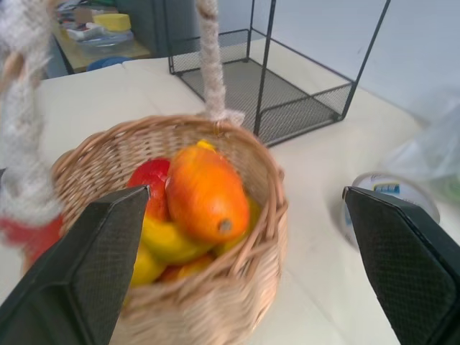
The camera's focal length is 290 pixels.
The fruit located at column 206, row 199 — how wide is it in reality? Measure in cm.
5.5cm.

